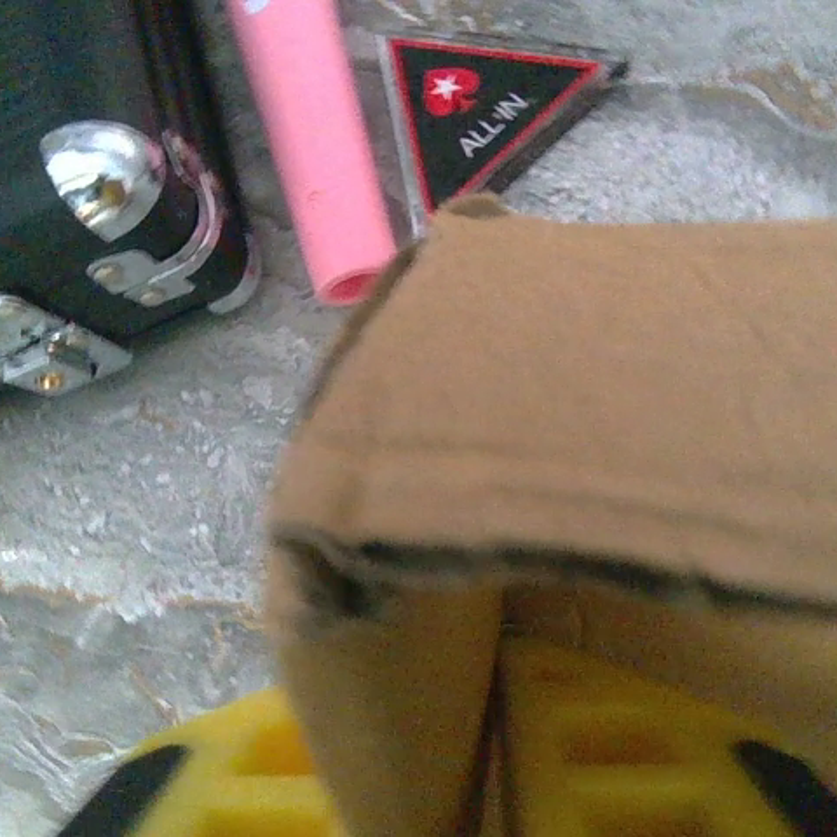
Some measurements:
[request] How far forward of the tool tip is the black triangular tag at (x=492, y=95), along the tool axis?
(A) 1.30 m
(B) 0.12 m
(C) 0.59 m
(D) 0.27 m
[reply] B
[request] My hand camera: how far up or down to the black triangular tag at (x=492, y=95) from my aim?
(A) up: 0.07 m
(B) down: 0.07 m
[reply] A
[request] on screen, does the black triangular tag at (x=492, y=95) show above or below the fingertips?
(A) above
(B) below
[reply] A
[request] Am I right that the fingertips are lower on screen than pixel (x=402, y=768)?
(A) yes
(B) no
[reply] B
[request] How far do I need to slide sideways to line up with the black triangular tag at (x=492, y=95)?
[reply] right: 0.01 m
